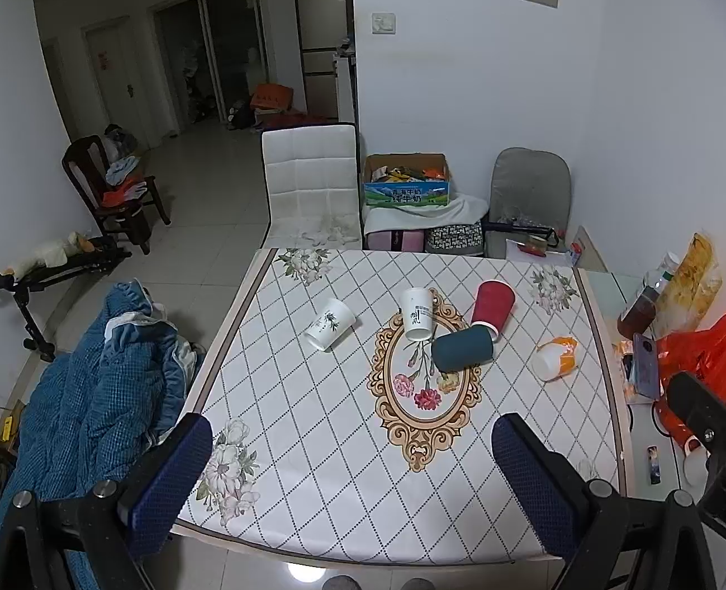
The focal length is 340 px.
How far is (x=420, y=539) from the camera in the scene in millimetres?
426

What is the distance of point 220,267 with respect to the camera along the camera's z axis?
198.5 centimetres

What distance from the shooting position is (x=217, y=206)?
8.191ft

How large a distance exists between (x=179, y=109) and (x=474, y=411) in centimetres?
528.3

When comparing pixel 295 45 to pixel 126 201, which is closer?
pixel 126 201

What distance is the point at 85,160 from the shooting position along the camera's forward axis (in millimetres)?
1749

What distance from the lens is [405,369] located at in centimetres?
64.6

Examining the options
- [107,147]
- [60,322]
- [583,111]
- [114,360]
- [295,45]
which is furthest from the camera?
[295,45]

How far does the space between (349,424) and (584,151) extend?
4.757 ft

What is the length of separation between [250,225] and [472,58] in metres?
1.78

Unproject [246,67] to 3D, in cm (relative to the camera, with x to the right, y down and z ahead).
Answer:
(-146.9, -298.3, 355.6)

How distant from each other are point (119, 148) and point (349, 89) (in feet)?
8.18

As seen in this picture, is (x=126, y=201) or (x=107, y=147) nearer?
(x=126, y=201)

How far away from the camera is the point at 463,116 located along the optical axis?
126.9cm

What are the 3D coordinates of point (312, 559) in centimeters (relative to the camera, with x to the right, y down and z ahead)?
(-7.7, 42.2, 42.6)

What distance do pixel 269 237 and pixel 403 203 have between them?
59.8 centimetres

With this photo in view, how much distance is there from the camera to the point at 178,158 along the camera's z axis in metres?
3.38

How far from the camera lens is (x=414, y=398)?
0.60m

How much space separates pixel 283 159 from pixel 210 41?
3611 millimetres

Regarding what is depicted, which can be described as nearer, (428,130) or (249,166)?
(428,130)

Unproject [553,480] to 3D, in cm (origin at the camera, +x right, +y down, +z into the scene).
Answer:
(5.3, 5.0, 7.3)

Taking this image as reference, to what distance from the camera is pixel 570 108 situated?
1.11 metres

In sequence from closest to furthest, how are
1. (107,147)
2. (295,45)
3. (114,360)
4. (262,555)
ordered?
1. (262,555)
2. (114,360)
3. (107,147)
4. (295,45)
